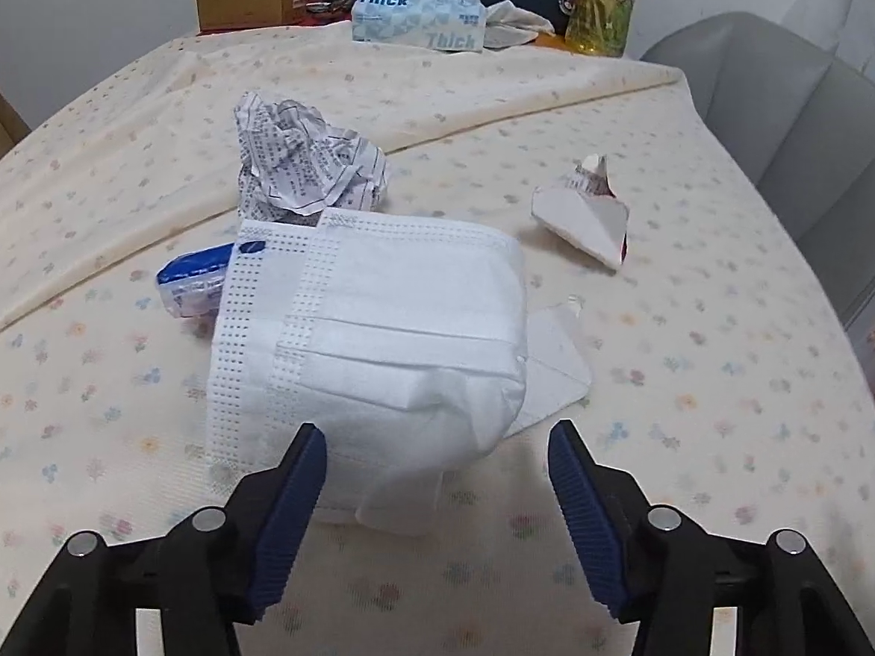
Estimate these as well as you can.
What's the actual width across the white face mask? about 0.085 metres
